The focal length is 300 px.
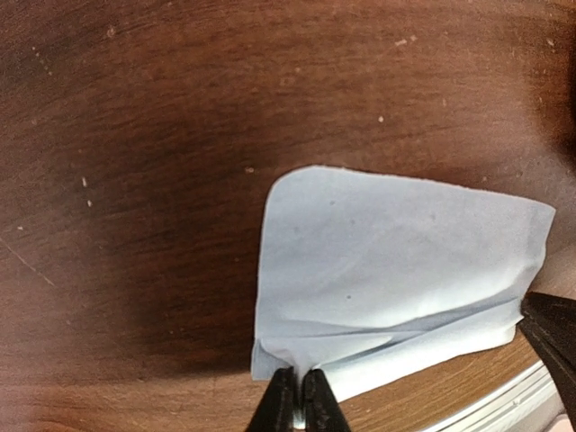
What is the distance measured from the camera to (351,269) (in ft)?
0.298

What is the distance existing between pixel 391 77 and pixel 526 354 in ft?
0.693

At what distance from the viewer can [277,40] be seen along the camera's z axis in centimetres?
6.3

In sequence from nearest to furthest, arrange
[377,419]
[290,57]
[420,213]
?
[290,57], [420,213], [377,419]

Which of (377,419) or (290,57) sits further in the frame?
(377,419)

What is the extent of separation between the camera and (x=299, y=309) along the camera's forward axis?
92 millimetres

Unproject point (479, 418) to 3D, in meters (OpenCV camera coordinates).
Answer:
(0.151, 0.158, 0.183)

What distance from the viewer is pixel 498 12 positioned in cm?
6.8

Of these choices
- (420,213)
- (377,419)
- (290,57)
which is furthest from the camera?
(377,419)

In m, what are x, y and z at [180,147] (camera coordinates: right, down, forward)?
(-0.028, -0.019, 0.068)

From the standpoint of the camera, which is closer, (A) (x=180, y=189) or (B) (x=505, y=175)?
(A) (x=180, y=189)

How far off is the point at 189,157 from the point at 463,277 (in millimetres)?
105

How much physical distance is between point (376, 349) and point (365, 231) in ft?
0.168

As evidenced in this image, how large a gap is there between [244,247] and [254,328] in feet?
0.097

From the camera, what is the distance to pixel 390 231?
0.089 metres

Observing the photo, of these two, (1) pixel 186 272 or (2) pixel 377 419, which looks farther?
(2) pixel 377 419

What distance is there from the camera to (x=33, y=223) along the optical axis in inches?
2.52

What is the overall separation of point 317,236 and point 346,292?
2.3 cm

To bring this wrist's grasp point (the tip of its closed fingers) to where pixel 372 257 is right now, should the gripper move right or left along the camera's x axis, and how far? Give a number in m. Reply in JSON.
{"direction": "right", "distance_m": 0.022}

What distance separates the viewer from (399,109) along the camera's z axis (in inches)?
2.97

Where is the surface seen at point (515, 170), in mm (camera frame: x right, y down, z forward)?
(83, -21, 93)

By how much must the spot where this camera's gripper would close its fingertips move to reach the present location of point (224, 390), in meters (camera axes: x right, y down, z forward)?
(-0.028, 0.010, 0.009)

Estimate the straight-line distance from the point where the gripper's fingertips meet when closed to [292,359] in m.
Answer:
0.008

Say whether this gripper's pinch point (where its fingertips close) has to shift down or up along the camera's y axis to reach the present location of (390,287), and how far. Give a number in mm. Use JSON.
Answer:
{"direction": "up", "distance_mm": 32}

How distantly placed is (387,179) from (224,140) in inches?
1.80

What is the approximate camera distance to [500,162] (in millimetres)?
90

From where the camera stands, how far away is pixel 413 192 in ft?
0.283
